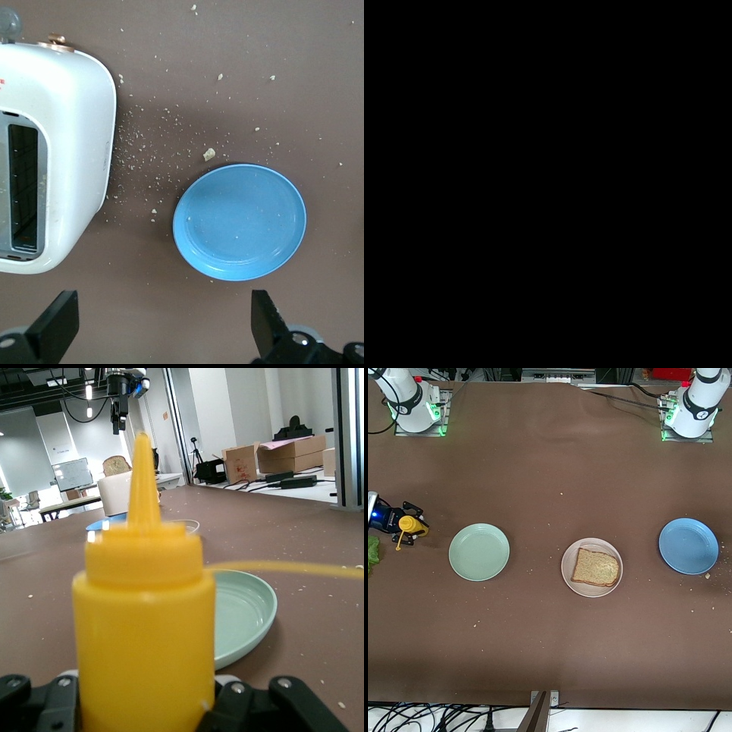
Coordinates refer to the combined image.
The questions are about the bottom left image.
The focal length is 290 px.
Q1. What's the spacing between the jaw tips and the bottle at [144, 595]? Roughly is fine. Answer in a sentence.
A1. It measures 92 mm.

